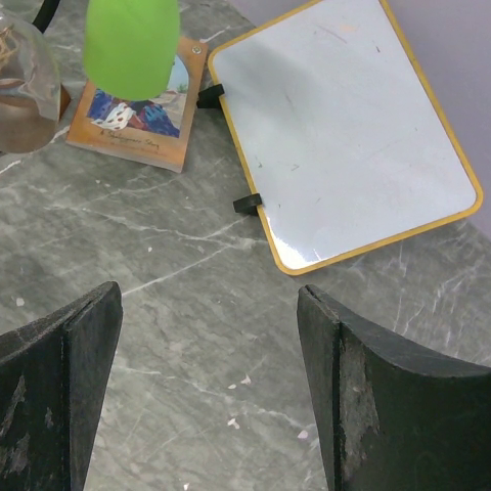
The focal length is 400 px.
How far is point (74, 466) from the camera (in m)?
0.099
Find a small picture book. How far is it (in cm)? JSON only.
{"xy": [147, 132], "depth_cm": 45.8}
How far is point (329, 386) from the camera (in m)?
0.107
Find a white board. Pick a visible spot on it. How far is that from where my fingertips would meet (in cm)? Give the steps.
Where the fingertips would meet: pixel (216, 288), depth ≈ 14.9 cm
White board: pixel (354, 161), depth ≈ 42.4 cm
Forward = object depth - fingertip depth = 42.4 - 14.9 = 27.5 cm
Right of the fingertips ≈ 14.0 cm
Down from the fingertips ≈ -10.3 cm
Straight-line distance = sqrt(forward^2 + right^2 + down^2) = sqrt(27.5^2 + 14.0^2 + (-10.3)^2) = 32.5 cm
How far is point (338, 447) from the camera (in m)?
0.101
